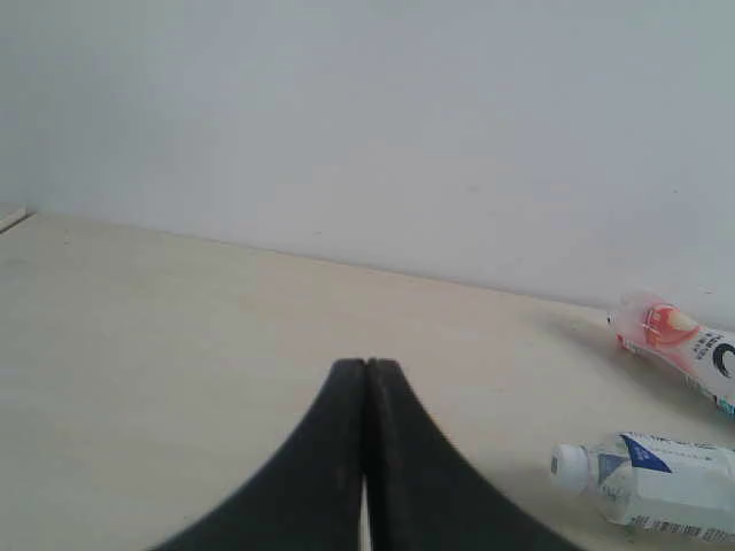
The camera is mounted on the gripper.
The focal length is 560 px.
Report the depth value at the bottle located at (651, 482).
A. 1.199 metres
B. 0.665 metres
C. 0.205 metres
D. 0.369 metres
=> D
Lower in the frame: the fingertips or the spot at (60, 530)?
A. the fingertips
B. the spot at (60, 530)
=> B
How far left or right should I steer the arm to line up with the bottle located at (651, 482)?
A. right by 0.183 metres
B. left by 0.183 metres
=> A
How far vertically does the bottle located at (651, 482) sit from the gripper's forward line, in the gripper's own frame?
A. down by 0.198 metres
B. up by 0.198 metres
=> A
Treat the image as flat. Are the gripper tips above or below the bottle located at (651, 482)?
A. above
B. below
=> A
